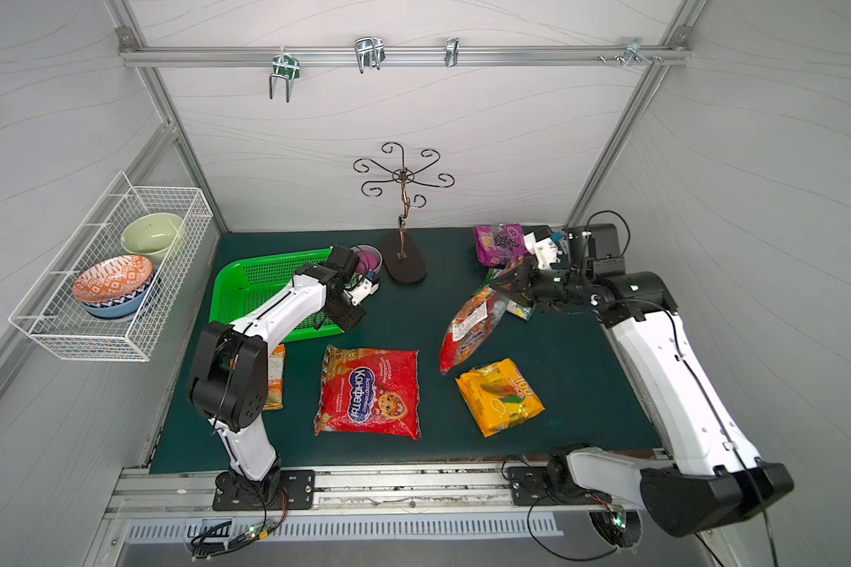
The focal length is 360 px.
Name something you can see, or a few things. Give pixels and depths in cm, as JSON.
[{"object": "blue bowl", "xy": [124, 306], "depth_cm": 58.0}, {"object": "orange patterned bowl", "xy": [107, 279], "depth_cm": 64.3}, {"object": "metal jewelry tree stand", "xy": [403, 255], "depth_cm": 114.5}]
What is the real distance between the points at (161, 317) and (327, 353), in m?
0.40
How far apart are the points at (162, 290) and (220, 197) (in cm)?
58.9
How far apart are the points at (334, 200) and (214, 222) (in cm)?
40.5
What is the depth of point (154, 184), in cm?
89.5
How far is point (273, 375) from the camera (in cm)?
89.4
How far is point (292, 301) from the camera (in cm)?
57.8
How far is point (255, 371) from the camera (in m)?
0.47
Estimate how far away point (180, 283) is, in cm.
69.4
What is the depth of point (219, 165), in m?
1.06
